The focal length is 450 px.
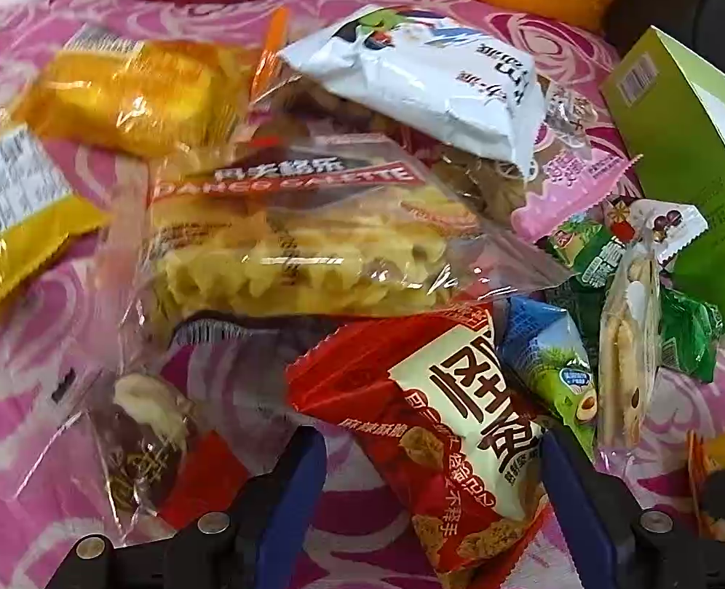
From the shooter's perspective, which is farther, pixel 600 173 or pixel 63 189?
pixel 600 173

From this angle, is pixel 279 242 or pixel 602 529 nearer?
pixel 602 529

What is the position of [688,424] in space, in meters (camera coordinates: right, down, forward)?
(0.153, 0.061, 0.165)

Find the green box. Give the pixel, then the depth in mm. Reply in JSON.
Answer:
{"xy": [721, 170], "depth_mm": 172}

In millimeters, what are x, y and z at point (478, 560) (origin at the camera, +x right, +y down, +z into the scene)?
(29, 71, 102)

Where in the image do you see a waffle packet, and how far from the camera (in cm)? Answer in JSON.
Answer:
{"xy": [300, 242], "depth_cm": 10.5}

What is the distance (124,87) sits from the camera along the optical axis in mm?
138

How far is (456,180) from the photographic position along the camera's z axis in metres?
0.157

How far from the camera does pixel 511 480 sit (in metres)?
0.101

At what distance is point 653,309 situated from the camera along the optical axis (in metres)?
0.137

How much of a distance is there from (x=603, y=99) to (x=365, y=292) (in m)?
0.280

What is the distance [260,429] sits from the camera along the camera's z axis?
127 mm

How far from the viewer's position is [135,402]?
92mm

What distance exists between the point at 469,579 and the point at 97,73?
8.36 inches

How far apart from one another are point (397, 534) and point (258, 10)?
284mm

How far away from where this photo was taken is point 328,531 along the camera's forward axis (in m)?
0.117

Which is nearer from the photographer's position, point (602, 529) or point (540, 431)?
point (602, 529)

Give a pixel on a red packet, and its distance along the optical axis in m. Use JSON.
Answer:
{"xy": [467, 389], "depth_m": 0.108}

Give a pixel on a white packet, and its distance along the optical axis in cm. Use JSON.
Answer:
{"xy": [430, 75], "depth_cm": 14.0}

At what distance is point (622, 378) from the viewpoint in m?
0.126

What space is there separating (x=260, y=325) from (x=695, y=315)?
17.4 centimetres
